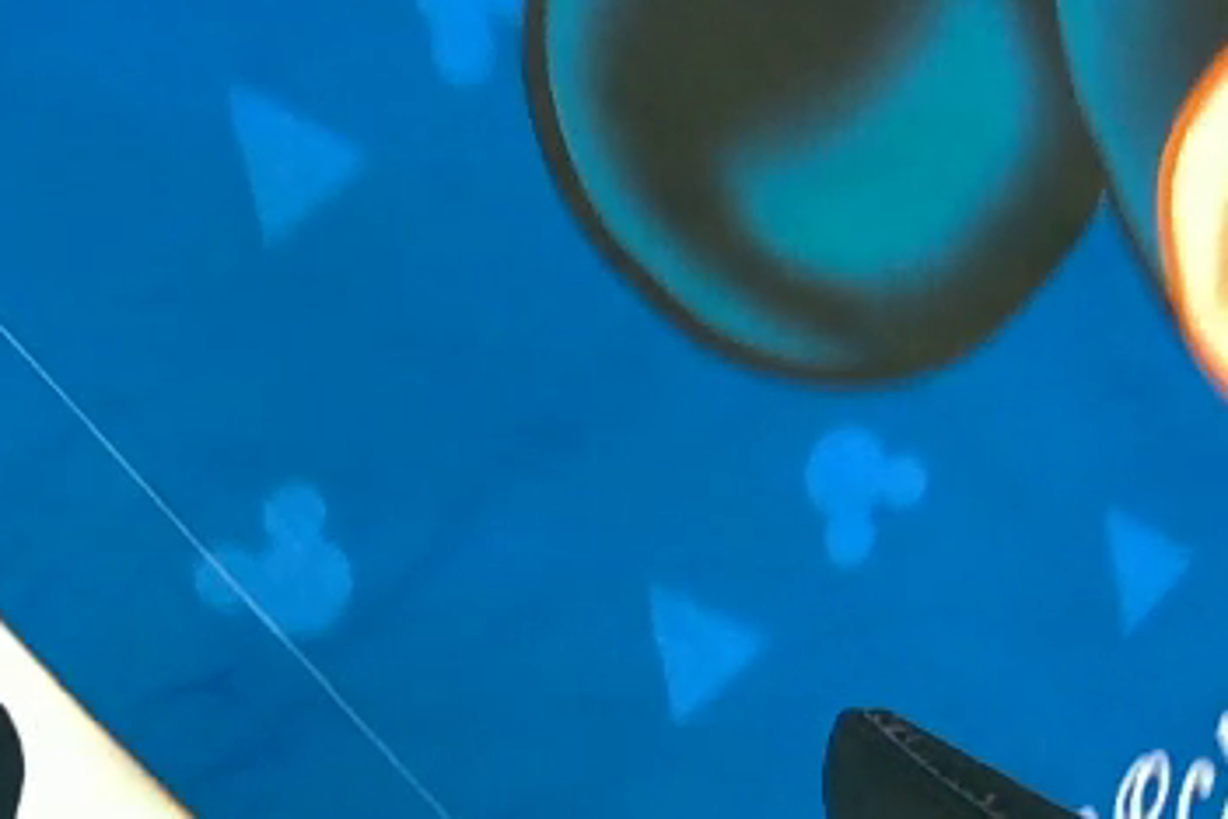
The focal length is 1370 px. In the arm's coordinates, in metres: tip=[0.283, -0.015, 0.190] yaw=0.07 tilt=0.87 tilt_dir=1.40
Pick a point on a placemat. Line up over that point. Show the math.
Placemat: pixel (593, 239)
Spot straight below the gripper: (243, 614)
Gap right in the image ≈ 0.084 m
Gap up in the image ≈ 0.090 m
Image right, in the arm's axes = (cos(yaw), sin(yaw)) = (cos(0.07), sin(0.07)) = (0.998, 0.070)
Image up, in the arm's axes = (-sin(yaw), cos(yaw)) = (-0.070, 0.998)
Move = gap right × image right + gap up × image up = 0.084 × (0.998, 0.070) + 0.090 × (-0.070, 0.998) = (0.078, 0.096) m
New position = tip + move = (0.283, -0.015) + (0.078, 0.096) = (0.361, 0.081) m
Distance to move = √(0.078² + 0.096²) = 0.124 m
Already lined up (within 0.02 m)? 0.124 ≥ 0.02, so no
